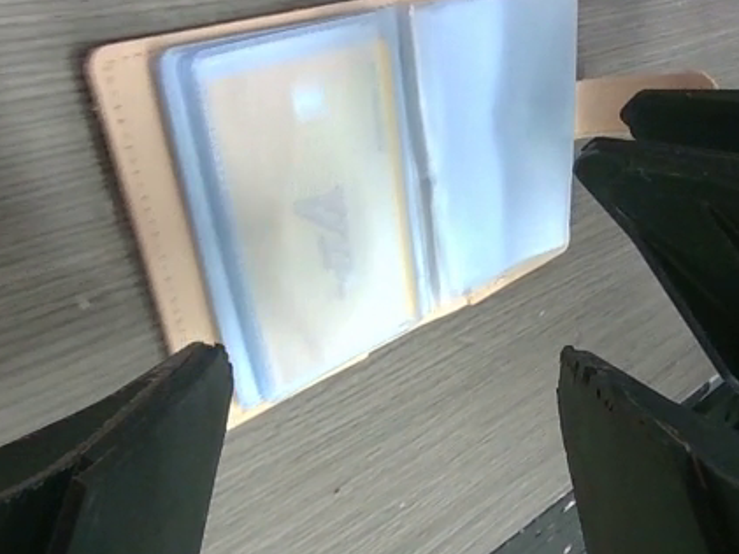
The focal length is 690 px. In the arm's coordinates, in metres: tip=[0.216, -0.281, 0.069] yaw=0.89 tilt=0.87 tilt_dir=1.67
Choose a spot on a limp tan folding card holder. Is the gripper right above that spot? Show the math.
Limp tan folding card holder: pixel (118, 69)
Where the gripper would land: (272, 304)
Gap right in the picture ≈ -0.033 m
Gap up in the picture ≈ 0.061 m
Picture right, in the arm's axes = (cos(yaw), sin(yaw)) = (cos(0.89), sin(0.89)) = (0.629, 0.777)
Picture up, in the arm's axes = (-sin(yaw), cos(yaw)) = (-0.777, 0.629)
Move = gap right · picture right + gap up · picture up = -0.033 · (0.629, 0.777) + 0.061 · (-0.777, 0.629) = (-0.068, 0.013) m
Target = tip + move = (0.216, -0.281) + (-0.068, 0.013) = (0.148, -0.268) m
Length of the move = √((-0.068)² + 0.013²) = 0.069 m
Lined up (within 0.02 m)? 0.069 ≥ 0.02, so no
